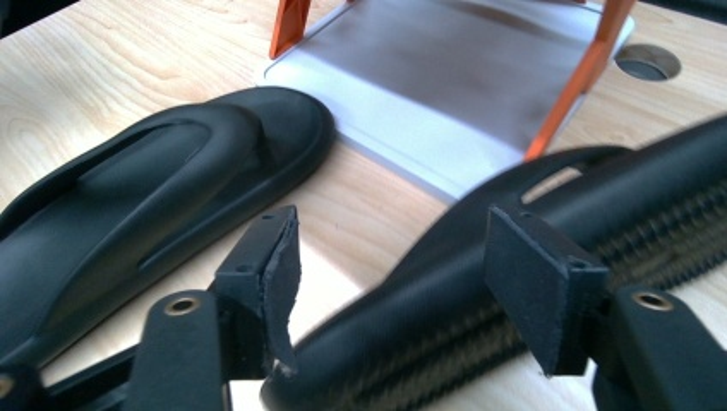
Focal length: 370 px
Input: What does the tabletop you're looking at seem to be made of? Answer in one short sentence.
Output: It seems to be made of light wood or a wood-look laminate.
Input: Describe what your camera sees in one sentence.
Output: Two black flip-flops lie on a light wood-grain table next to a white stand with orange legs, with my dark gripper fingers in the foreground.
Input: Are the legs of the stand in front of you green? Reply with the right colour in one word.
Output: Orange
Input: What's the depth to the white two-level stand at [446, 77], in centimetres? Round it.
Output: roughly 32 centimetres
